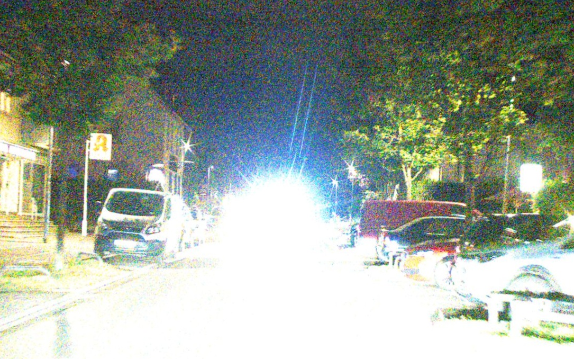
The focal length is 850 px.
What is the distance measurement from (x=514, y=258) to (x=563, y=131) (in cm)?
2523

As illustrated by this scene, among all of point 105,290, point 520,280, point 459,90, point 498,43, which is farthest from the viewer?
point 459,90

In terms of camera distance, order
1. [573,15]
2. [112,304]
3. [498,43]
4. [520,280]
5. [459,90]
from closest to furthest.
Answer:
1. [573,15]
2. [520,280]
3. [112,304]
4. [498,43]
5. [459,90]

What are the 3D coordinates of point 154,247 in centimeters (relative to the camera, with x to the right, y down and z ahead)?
(-362, 176, 2342)

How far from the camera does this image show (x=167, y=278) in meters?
18.7

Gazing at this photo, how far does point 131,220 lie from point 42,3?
7901 millimetres

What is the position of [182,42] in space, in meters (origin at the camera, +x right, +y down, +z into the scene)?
(-2.23, -2.80, 18.53)

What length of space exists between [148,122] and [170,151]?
3.21 metres

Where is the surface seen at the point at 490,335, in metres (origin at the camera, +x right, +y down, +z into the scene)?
(2.24, 1.64, 9.26)

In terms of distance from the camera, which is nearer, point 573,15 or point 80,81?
point 573,15

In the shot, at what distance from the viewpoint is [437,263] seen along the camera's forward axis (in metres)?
17.0

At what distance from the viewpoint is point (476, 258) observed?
39.2ft

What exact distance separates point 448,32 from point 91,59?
8301mm

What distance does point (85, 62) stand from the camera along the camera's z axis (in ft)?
57.3

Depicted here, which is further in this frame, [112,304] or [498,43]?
[498,43]

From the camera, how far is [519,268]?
38.6 ft

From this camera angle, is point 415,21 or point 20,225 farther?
point 20,225

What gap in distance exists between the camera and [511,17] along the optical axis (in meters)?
17.9

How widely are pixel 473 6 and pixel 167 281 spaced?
10076 millimetres

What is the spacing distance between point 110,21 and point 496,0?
9891 millimetres

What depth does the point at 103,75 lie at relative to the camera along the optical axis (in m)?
17.7

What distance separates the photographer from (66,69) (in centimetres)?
1739

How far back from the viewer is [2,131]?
116 feet
